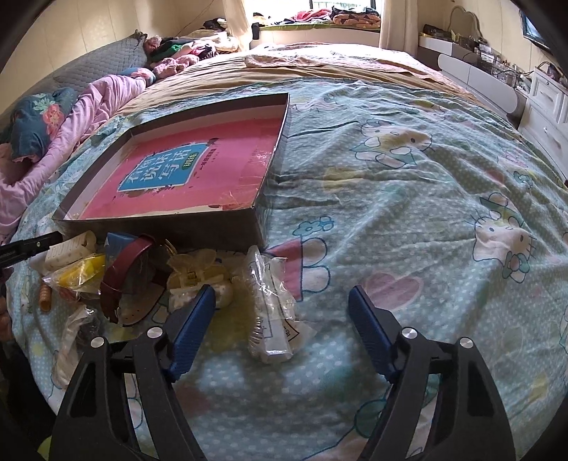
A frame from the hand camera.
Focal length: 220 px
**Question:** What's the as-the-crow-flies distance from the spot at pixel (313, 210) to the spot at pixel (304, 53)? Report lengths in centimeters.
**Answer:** 98.3 centimeters or so.

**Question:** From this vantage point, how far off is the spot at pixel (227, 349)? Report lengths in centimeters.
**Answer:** 11.0 centimeters.

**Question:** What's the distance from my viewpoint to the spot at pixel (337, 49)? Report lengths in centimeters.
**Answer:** Roughly 78.4 centimeters from the viewpoint.

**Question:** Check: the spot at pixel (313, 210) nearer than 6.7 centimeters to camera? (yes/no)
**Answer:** no

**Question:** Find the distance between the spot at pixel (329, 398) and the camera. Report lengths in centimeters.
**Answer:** Its depth is about 8.4 centimeters.

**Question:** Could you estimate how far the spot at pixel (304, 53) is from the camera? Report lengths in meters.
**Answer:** Looks like 0.736 meters.

